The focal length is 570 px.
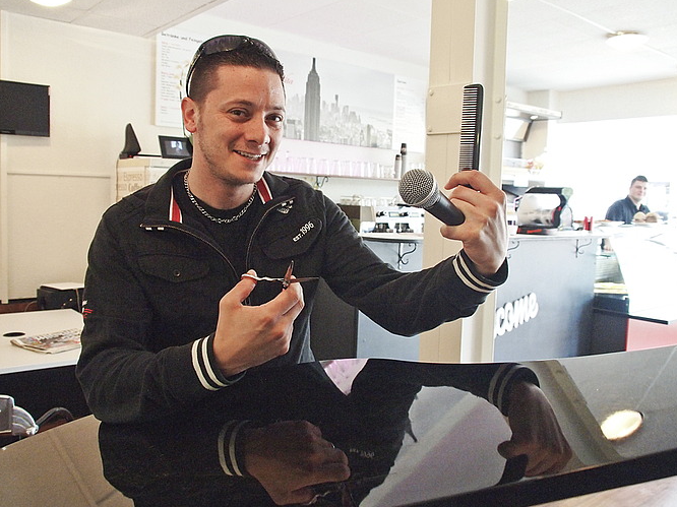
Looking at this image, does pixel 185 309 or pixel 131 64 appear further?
pixel 131 64

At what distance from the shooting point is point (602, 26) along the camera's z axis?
546 centimetres

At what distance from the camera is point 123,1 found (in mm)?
4089

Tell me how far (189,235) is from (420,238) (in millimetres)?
3030

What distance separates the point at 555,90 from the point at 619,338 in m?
5.41

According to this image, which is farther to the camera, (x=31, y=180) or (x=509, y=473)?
(x=31, y=180)

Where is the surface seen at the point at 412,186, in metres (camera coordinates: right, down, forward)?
(0.13, -0.12, 0.99)

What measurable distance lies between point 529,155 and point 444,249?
24.8 feet

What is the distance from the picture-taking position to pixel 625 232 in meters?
4.86

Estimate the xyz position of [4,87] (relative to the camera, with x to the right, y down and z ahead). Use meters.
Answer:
(-2.64, -1.31, 4.50)

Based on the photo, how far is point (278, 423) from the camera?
830 millimetres

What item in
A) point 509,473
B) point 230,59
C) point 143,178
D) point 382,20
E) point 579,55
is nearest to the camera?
point 509,473

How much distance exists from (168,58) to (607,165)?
718 centimetres

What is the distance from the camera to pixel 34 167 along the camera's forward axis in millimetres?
4803

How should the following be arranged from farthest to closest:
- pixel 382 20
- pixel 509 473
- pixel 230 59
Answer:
1. pixel 382 20
2. pixel 230 59
3. pixel 509 473

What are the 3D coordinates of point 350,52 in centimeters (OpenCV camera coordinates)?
(14, -236, 667)

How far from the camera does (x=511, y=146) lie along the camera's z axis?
880 centimetres

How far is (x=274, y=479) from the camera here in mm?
656

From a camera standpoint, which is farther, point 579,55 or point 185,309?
point 579,55

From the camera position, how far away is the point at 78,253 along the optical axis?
5.09 meters

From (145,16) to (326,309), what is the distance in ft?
8.82

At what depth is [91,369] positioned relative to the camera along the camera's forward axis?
1142mm

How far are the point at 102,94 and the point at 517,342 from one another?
13.3ft
